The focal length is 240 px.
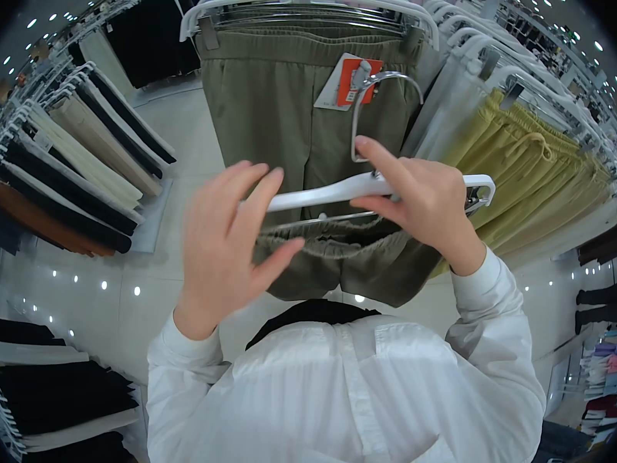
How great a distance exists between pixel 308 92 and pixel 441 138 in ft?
0.806

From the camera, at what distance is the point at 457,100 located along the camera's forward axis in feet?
0.928

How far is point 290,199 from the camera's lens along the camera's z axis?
207 millimetres

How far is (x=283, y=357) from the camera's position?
0.720 ft

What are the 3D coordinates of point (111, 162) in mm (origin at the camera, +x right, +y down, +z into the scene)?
(-1228, -447, 1050)

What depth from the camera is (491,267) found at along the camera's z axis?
226mm

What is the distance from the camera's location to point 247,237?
6.28 inches

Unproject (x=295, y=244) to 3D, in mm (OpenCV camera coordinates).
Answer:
(-11, 11, 195)

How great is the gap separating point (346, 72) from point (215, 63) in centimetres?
19.3

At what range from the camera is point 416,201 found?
17.0 centimetres

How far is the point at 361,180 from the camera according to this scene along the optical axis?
0.198 meters

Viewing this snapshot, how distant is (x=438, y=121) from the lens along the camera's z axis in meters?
0.350

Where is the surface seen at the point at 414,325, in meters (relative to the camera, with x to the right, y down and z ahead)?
(0.129, 0.112, 0.251)

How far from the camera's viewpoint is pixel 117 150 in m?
1.012

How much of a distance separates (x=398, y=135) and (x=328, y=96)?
0.174 m
